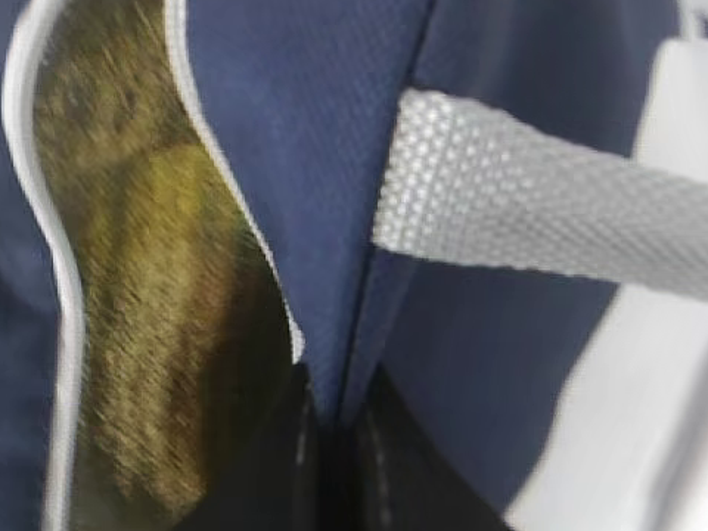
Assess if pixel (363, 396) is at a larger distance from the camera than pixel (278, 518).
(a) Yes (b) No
a
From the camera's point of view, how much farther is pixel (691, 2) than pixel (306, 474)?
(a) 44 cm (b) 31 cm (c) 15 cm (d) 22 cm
d
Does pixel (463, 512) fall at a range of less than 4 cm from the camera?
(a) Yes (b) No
b
